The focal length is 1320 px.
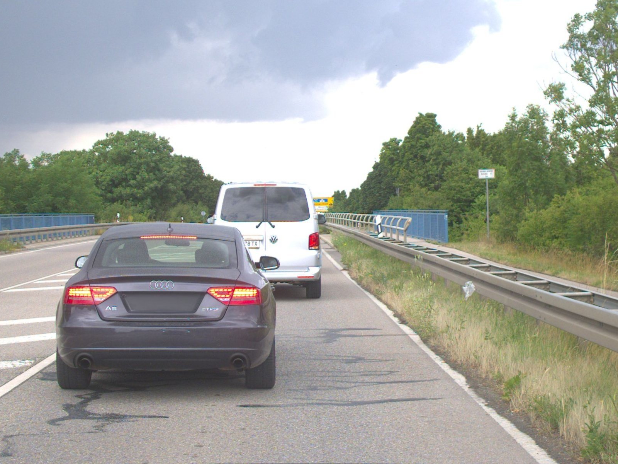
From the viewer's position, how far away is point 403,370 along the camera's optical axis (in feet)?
41.5

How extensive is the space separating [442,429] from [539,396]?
1124mm

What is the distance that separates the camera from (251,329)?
33.7 feet

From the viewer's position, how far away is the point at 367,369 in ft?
41.9

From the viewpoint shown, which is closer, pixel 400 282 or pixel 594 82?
pixel 400 282

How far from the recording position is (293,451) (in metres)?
8.45

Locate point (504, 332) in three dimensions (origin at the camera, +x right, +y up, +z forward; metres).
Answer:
(1.99, -1.02, 13.55)

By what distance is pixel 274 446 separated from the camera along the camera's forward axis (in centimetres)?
856

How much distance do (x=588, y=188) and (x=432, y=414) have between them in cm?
2969

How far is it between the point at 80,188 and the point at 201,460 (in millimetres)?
72221

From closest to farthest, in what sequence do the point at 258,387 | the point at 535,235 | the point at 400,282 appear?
the point at 258,387
the point at 400,282
the point at 535,235

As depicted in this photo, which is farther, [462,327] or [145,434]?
[462,327]

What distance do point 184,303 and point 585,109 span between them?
73.0 feet

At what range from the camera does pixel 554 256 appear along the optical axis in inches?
1405

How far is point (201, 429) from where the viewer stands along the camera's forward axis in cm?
922

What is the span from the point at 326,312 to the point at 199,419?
32.6ft

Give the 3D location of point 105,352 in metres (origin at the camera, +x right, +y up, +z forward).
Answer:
(-1.56, -0.92, 10.15)

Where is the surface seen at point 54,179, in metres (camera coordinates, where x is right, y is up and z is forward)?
(-14.78, 2.99, 76.70)

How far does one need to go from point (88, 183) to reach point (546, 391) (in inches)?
2724

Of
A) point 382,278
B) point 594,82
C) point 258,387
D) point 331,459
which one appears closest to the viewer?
point 331,459

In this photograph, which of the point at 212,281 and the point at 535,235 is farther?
the point at 535,235

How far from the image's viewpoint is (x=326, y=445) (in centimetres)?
862

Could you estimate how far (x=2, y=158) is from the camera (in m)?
75.4
